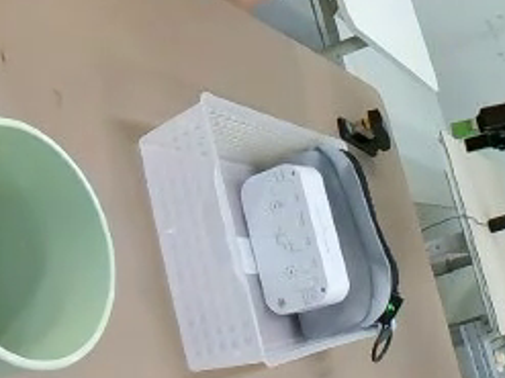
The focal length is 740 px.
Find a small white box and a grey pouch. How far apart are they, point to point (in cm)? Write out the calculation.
Small white box: at (287, 207), depth: about 68.9 cm
Grey pouch: at (373, 301), depth: about 69.9 cm
Offset across the image: about 12.1 cm
Depth offset = 69.9 - 68.9 = 1.0 cm
Distance = sqrt(offset across the image^2 + depth offset^2) = sqrt(12.1^2 + 1.0^2) = 12.1 cm
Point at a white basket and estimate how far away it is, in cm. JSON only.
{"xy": [205, 152], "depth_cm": 54.8}
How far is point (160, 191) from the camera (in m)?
0.57
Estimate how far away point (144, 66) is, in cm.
62.3
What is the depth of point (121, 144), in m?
0.56
